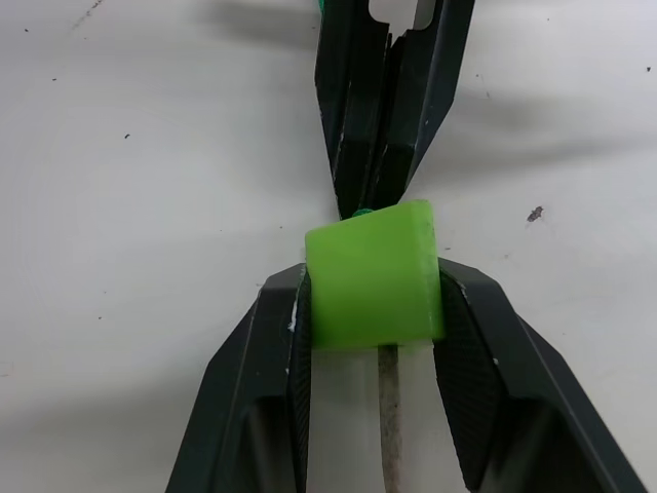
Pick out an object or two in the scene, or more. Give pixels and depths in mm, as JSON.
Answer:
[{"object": "light green block", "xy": [372, 288], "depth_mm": 82}]

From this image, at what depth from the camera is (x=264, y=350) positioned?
6.5cm

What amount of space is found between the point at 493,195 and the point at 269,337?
85 mm

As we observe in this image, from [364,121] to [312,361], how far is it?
57 millimetres

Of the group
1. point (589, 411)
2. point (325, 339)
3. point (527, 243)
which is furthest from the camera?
point (527, 243)

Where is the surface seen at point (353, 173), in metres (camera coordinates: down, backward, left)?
(-0.017, -0.097, -0.006)

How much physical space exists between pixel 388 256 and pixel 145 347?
0.198 feet

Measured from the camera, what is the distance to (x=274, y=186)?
113mm

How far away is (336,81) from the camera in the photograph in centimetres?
9.3

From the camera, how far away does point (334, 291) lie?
0.085m

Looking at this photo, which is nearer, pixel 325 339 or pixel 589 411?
pixel 589 411

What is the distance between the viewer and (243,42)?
13.0cm

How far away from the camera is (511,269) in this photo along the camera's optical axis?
0.367ft

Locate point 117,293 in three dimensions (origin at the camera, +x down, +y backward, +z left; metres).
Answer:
(0.012, -0.097, 0.051)

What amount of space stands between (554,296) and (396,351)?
0.173 feet

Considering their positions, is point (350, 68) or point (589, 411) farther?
point (350, 68)

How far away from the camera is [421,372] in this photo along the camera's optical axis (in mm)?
96

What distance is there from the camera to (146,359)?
0.304 feet
